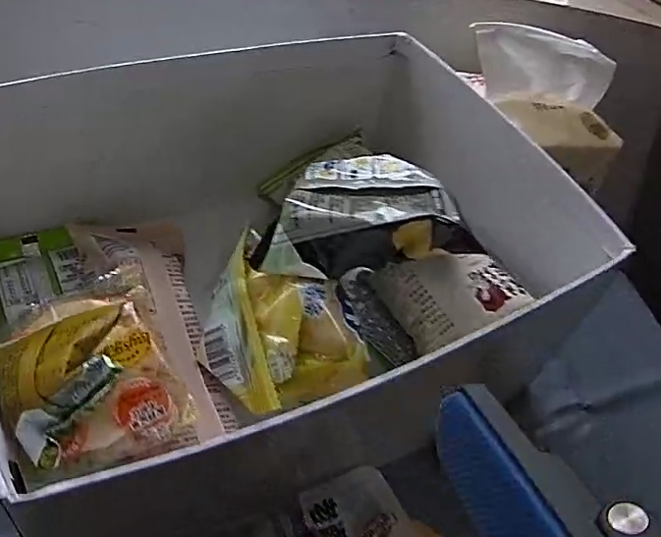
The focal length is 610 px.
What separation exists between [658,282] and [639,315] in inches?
29.50

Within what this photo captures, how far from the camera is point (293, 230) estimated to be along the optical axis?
0.274 meters

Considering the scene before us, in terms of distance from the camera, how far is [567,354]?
380 mm

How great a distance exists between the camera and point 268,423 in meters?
0.170

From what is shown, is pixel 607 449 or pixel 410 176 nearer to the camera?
pixel 410 176

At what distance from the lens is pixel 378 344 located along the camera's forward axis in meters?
0.289

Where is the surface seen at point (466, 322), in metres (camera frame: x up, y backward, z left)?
(-0.028, -0.301, -0.069)

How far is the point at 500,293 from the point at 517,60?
7.61 inches

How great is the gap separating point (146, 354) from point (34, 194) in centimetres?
12.8

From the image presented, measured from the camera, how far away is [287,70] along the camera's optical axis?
338 mm

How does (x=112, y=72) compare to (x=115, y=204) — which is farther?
(x=115, y=204)

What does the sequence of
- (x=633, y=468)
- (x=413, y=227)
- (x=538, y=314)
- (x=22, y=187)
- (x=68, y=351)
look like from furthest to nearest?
(x=633, y=468) → (x=22, y=187) → (x=413, y=227) → (x=538, y=314) → (x=68, y=351)

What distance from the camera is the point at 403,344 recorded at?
30.8cm

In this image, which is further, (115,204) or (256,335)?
(115,204)

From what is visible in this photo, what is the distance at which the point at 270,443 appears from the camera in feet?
0.592

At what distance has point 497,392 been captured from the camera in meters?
0.307

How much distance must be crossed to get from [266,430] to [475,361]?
3.93 inches

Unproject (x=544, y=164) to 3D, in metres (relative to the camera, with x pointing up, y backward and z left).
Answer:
(0.052, -0.308, -0.117)

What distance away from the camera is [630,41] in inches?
21.77

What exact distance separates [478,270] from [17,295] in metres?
0.246

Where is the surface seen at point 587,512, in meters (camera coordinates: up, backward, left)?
(-0.037, -0.080, -0.040)

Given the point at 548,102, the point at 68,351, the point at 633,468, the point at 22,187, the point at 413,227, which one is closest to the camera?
the point at 68,351

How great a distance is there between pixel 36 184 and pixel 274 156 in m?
0.150
